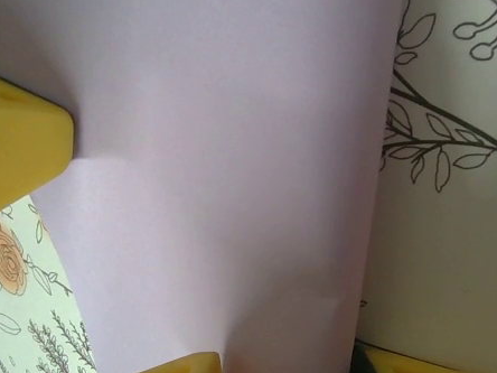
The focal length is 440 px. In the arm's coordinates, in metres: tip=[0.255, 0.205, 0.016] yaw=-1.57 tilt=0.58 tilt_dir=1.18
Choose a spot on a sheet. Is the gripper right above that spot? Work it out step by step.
Sheet: pixel (227, 161)
Going straight down, the gripper lands at: (292, 370)
Error right in the image ≈ -0.012 m
Error up in the image ≈ 0.045 m
Image right, in the arm's axes = (cos(yaw), sin(yaw)) = (cos(-1.57), sin(-1.57)) = (0.001, -1.000)
Image up, in the arm's axes = (-sin(yaw), cos(yaw)) = (1.000, 0.001)
Move = error right * image right + error up * image up = -0.012 * (0.001, -1.000) + 0.045 * (1.000, 0.001) = (0.045, 0.012) m
New position = tip + move = (0.255, 0.205) + (0.045, 0.012) = (0.300, 0.217) m
Distance to move = sqrt(0.045^2 + 0.012^2) = 0.047 m
Lined up (within 0.02 m)? 0.047 >= 0.02, so no
